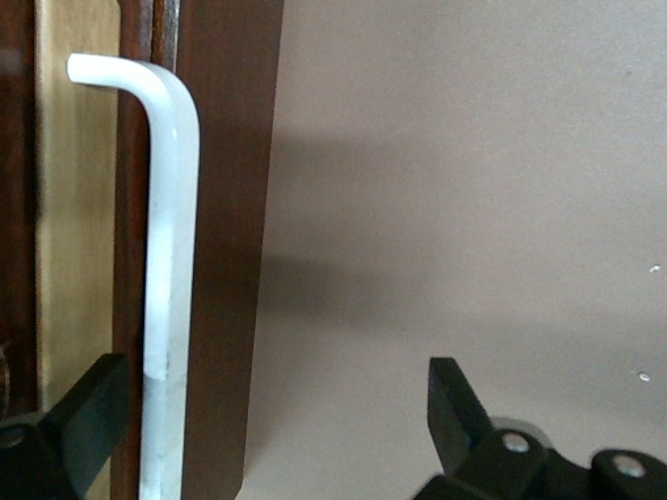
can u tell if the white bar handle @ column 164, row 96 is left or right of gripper Left
